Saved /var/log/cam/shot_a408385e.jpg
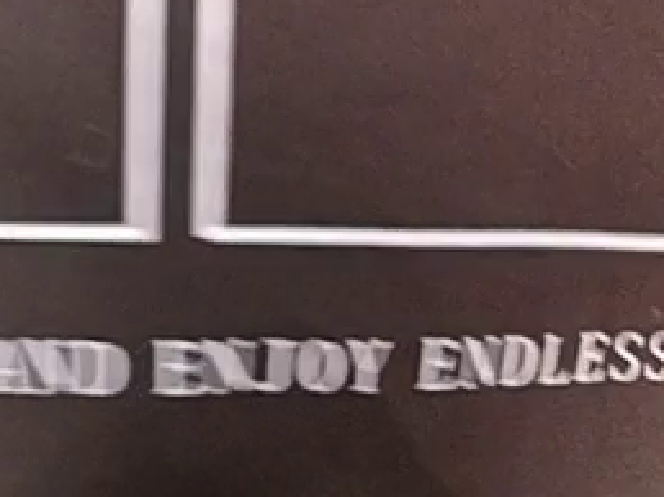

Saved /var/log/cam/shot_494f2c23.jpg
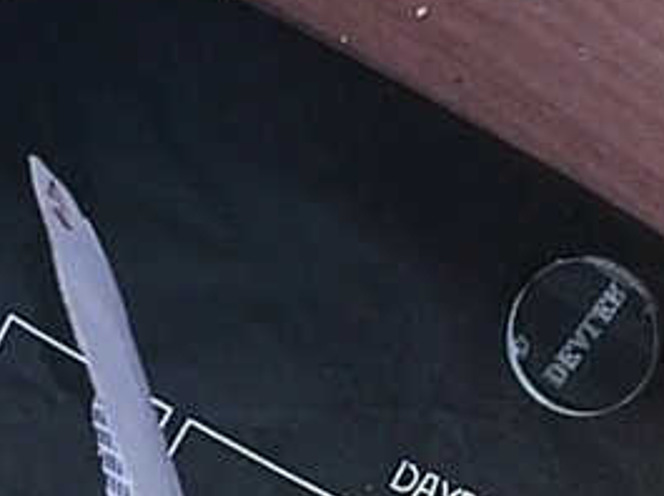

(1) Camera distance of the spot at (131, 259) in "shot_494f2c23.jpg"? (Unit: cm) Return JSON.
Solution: {"result_cm": 31.1}
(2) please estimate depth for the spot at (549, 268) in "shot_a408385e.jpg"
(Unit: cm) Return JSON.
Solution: {"result_cm": 11.2}
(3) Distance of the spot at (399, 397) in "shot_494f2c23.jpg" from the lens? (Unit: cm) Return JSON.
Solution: {"result_cm": 31.1}
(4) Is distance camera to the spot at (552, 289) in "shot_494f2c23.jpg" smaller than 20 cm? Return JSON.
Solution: {"result": false}
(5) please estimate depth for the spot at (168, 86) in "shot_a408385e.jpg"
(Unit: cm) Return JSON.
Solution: {"result_cm": 9.6}
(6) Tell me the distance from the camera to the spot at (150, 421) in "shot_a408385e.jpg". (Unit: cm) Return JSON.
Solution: {"result_cm": 10.5}
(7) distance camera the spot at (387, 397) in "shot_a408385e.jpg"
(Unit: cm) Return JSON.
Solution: {"result_cm": 11.1}
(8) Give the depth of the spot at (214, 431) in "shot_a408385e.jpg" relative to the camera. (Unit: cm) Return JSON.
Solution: {"result_cm": 10.7}
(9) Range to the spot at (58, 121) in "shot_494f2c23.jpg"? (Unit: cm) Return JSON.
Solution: {"result_cm": 31.4}
